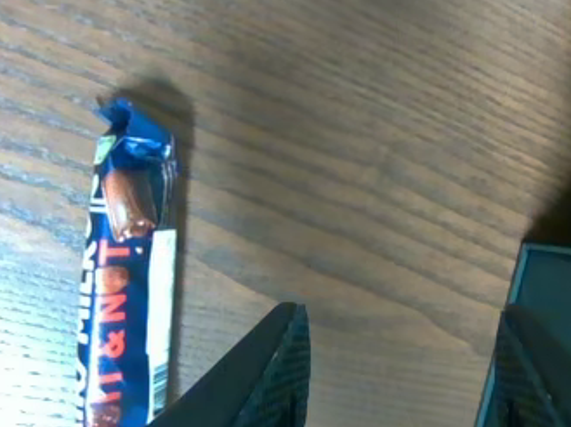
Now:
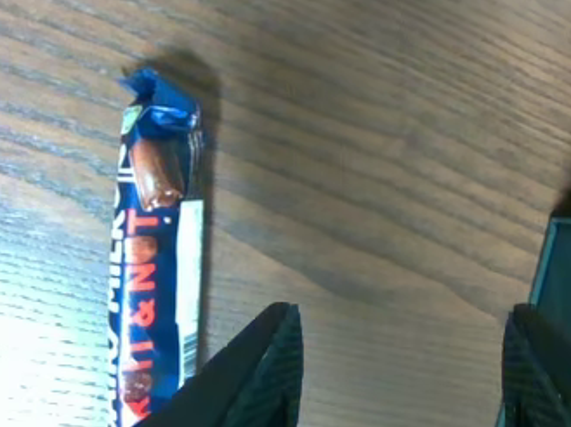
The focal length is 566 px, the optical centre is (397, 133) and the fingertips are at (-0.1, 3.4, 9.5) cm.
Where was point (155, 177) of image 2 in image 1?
[127, 208]
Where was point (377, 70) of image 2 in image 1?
[351, 99]
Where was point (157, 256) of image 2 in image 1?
[128, 286]
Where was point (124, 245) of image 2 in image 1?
[94, 276]
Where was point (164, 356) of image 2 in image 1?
[133, 388]
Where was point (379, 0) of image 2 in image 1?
[353, 31]
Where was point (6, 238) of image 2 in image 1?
out of view
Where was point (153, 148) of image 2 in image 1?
[126, 178]
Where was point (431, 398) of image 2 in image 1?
[404, 425]
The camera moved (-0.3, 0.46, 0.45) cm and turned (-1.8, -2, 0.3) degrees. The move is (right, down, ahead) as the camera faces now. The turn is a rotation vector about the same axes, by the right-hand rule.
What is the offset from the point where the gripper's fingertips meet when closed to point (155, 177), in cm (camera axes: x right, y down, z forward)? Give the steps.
Match in image 1: (127, 208)
Lens distortion: small
Corrected for the turn = (127, 208) rotated by (1.8, 2, -0.3) degrees = (152, 190)
Disparity in y = 190 - 177 = 13 px
Pixels from centre = 190 - 133 = 57 px
Depth = (focal length * move down - pixels from centre * move ahead) / disparity = (566 * 0.46 - 57 * 0.45) / 13 = (260.36 - 25.65) / 13 = 234.71 / 13 = 18.1 cm
Right of the camera = (x - centre x) * depth / focal length = (155 - 397) * 18.1 / 566 = -7.7 cm
Down from the camera = (y - centre y) * depth / focal length = (177 - 133) * 18.1 / 566 = 1.4 cm
From the fingertips = (right, down, depth) - fingertips = (-7.7, 1.4, 18.1) - (-0.1, 3.4, 9.5) = (-7.6, -2.0, 8.6) cm
If I closed now, would that point be between the fingertips? no
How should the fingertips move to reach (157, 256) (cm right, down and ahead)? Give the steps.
Match in image 1: (128, 286)
Lens distortion: small, but the parallax is too slight for a reliable depth
Depth by eye ≈ 18.2 cm
Right of the camera = (x - centre x) * depth / focal length = (157 - 397) * 18.2 / 566 = -7.7 cm
Down from the camera = (y - centre y) * depth / focal length = (256 - 133) * 18.2 / 566 = 4.0 cm
From the fingertips = (right, down, depth) - fingertips = (-7.7, 4.0, 18.2) - (-0.1, 3.4, 9.5) = (-7.6, 0.6, 8.7) cm
If I closed now, would that point be between the fingertips? no
